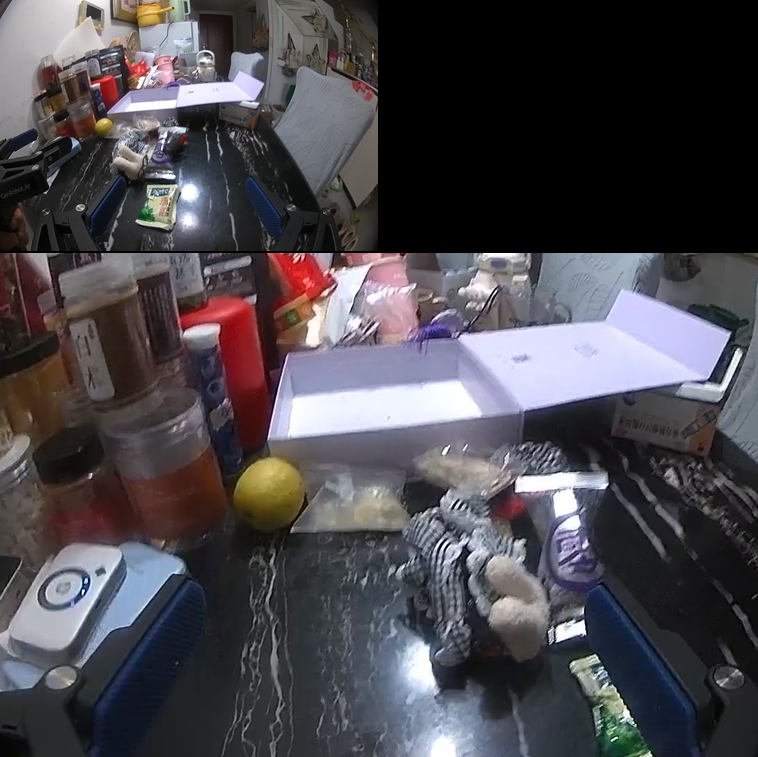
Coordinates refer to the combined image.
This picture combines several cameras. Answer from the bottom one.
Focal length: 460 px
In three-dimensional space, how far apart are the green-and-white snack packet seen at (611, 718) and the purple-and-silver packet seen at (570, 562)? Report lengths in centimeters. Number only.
10.1

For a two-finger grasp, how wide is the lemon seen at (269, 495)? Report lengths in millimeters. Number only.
55

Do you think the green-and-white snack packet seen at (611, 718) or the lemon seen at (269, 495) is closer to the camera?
green-and-white snack packet

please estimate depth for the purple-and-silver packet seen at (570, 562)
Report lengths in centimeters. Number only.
26.0

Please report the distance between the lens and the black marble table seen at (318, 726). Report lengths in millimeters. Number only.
214

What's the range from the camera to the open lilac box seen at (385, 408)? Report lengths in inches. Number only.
21.0

